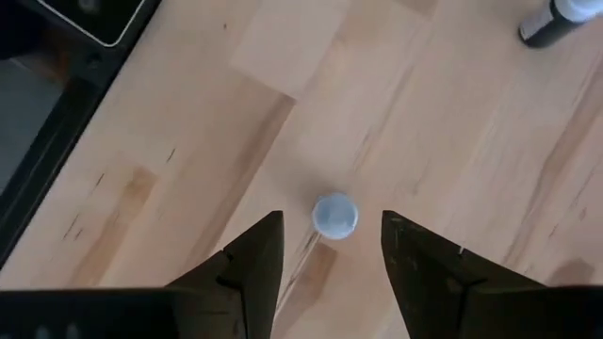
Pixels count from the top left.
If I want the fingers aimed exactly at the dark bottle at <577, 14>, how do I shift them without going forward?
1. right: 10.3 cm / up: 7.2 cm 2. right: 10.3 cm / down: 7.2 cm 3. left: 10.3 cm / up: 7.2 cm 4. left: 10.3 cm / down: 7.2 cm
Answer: 1. right: 10.3 cm / up: 7.2 cm
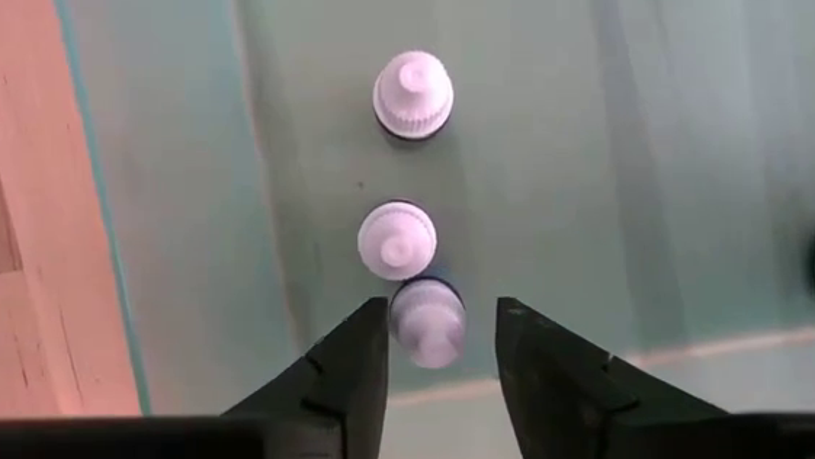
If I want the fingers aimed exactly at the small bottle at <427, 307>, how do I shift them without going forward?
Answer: left: 0.4 cm / up: 0.4 cm
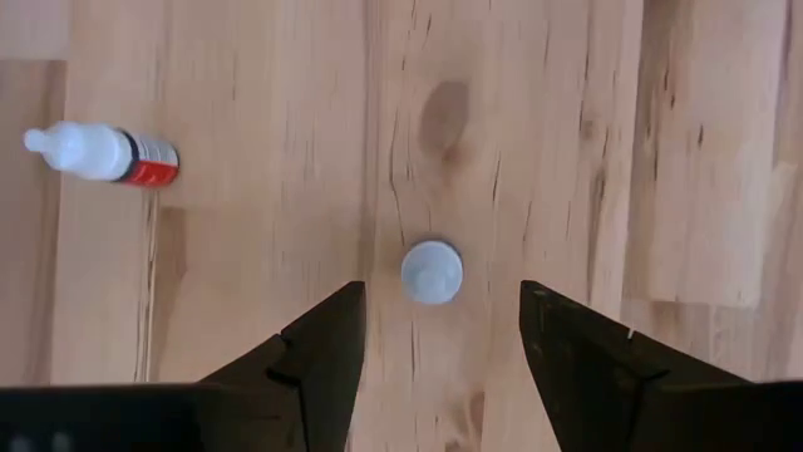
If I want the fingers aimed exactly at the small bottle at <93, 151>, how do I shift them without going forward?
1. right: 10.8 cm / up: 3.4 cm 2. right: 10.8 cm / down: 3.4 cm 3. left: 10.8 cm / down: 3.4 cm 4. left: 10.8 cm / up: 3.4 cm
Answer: 4. left: 10.8 cm / up: 3.4 cm
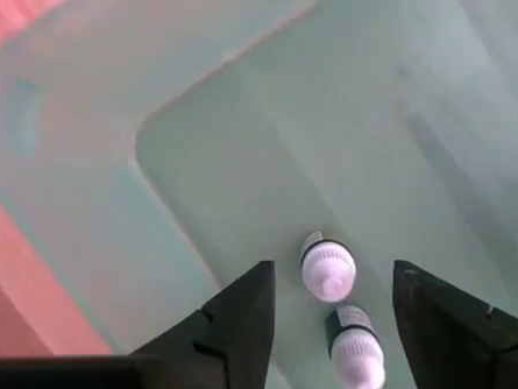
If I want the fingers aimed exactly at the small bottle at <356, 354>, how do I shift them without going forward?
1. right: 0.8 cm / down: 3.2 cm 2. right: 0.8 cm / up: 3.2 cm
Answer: 1. right: 0.8 cm / down: 3.2 cm
